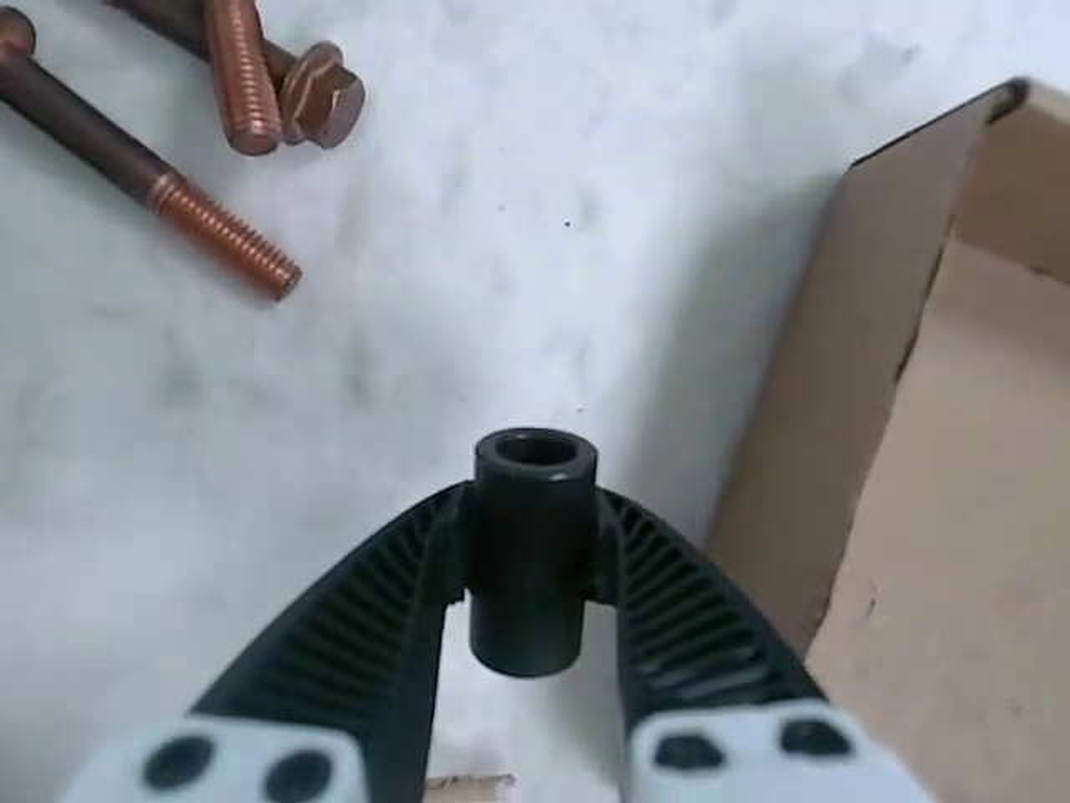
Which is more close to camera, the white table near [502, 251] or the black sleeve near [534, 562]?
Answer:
the black sleeve
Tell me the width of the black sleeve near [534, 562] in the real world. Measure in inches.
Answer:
0.8 in
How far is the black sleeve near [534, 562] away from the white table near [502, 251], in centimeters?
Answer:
7.8 cm
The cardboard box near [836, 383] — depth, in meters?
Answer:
0.152 m
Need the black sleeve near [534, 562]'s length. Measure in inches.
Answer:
1.6 in
